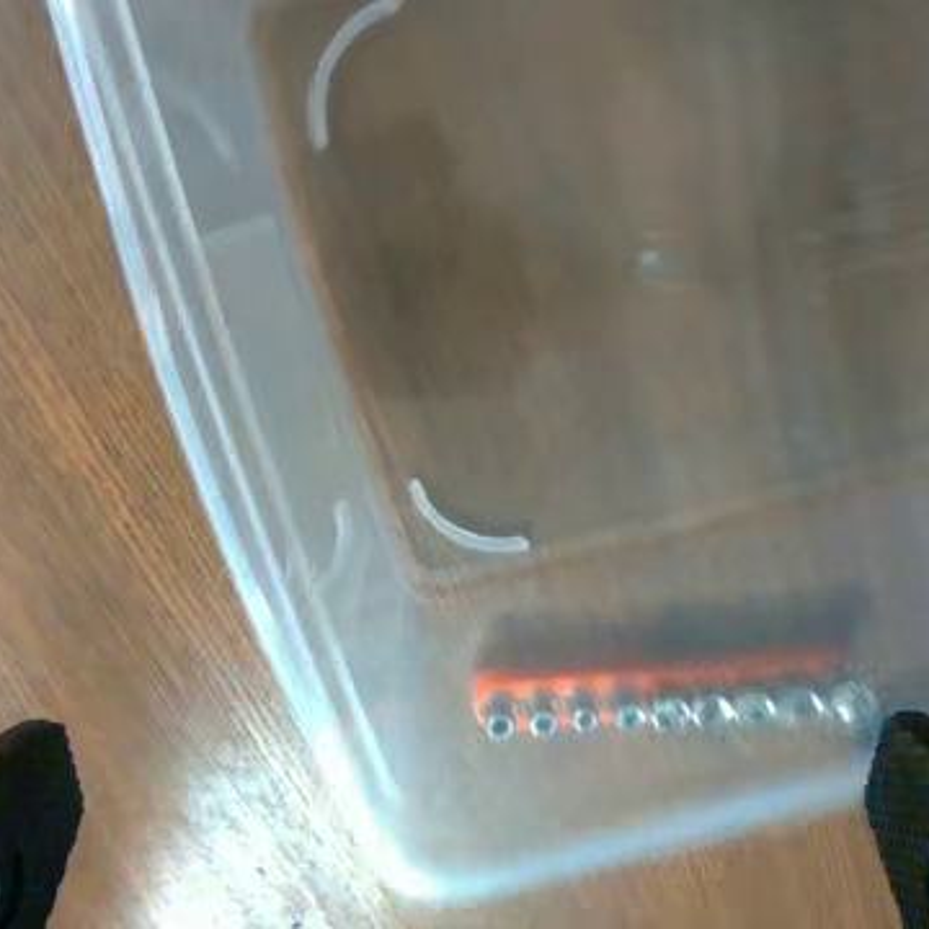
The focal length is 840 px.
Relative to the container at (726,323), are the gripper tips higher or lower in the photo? The gripper tips are lower in the photo.
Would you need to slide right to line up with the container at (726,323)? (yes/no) yes
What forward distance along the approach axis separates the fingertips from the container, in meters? About 0.153 meters along the axis.
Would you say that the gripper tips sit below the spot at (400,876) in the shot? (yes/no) No.
